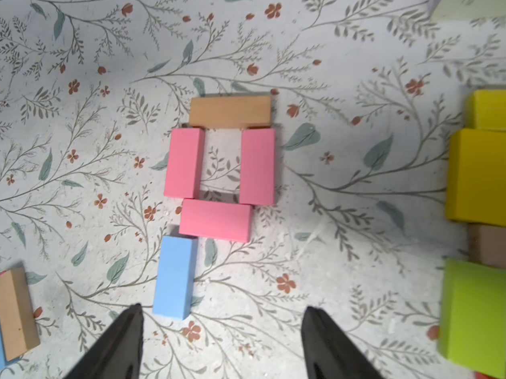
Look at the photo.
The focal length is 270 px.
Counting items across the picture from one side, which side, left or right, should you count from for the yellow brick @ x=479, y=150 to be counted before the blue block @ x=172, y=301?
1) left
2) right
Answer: 2
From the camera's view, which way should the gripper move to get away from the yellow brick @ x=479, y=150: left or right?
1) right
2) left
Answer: 2
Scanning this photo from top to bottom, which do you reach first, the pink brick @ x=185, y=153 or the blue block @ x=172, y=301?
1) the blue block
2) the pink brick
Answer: 2
